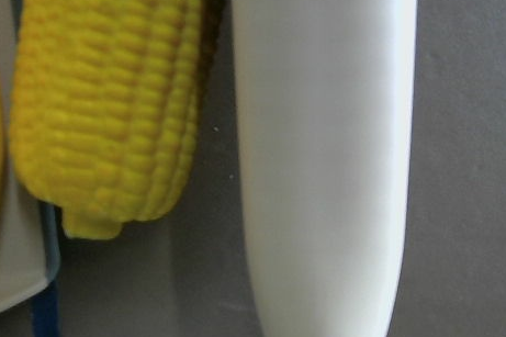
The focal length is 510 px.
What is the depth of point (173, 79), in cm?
13.7
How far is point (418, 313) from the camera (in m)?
0.209
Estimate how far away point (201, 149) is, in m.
0.182
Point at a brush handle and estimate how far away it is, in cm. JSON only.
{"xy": [325, 34], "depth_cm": 10.4}
